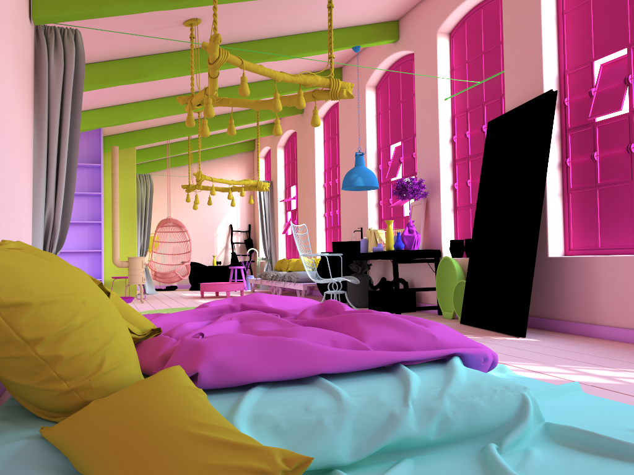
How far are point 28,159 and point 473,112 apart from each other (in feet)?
15.9

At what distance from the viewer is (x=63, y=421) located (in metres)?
1.58

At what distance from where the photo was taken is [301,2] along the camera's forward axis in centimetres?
621

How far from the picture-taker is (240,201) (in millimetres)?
15385

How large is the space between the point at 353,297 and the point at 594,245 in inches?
146

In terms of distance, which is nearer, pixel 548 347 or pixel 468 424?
pixel 468 424

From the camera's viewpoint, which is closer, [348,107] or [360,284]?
[360,284]

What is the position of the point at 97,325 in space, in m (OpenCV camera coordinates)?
(-0.72, 0.27, 1.81)

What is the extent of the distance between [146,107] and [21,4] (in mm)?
4615

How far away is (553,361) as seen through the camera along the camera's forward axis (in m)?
3.70

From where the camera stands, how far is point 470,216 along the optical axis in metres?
6.69

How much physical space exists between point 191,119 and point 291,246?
7598mm

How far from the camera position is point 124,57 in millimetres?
6456

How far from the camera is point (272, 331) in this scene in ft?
8.06

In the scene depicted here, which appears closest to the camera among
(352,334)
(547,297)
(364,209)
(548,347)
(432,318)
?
(352,334)

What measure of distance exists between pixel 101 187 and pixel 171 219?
7.10 feet

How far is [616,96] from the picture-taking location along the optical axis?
4720mm

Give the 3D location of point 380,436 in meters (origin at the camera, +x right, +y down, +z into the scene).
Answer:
(0.22, 0.66, 1.88)

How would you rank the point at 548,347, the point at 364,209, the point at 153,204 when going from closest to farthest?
the point at 548,347 → the point at 364,209 → the point at 153,204

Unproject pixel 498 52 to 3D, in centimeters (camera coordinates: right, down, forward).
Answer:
(205, -217, 621)

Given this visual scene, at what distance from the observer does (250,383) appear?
2049 mm

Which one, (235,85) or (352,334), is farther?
(235,85)

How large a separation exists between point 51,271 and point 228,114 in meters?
9.68
